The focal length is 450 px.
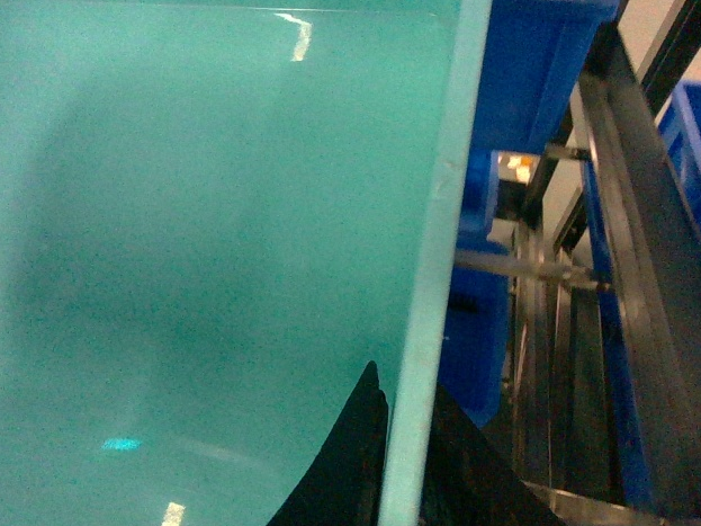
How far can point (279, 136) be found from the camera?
170mm

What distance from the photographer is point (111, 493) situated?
149 millimetres

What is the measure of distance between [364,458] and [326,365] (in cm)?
7.6

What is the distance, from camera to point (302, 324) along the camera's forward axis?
153mm

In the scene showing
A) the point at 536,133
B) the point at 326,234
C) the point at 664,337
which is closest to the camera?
the point at 326,234

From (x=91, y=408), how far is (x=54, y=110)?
0.121 m

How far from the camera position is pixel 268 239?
16.2 centimetres

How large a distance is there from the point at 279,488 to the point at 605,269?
0.482m

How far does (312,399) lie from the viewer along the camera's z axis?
5.71 inches

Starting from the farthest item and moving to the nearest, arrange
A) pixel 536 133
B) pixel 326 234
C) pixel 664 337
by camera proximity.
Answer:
pixel 536 133 → pixel 664 337 → pixel 326 234

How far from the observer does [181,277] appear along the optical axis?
16.6 centimetres

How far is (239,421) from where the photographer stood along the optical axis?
14.8cm

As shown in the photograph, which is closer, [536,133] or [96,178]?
[96,178]

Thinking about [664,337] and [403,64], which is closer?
[403,64]

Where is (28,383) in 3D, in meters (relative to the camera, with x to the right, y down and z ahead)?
(-0.115, 0.043, 0.166)

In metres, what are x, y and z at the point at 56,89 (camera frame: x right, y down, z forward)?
(-0.121, -0.072, 0.193)

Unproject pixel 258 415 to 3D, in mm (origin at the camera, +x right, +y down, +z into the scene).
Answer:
(-29, 49, 147)

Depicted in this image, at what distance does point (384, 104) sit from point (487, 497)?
135 mm

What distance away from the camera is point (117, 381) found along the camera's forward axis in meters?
0.161

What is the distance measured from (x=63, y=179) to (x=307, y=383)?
128 millimetres

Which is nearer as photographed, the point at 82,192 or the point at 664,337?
the point at 82,192

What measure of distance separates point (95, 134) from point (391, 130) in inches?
4.66

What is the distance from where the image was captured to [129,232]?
0.174 m
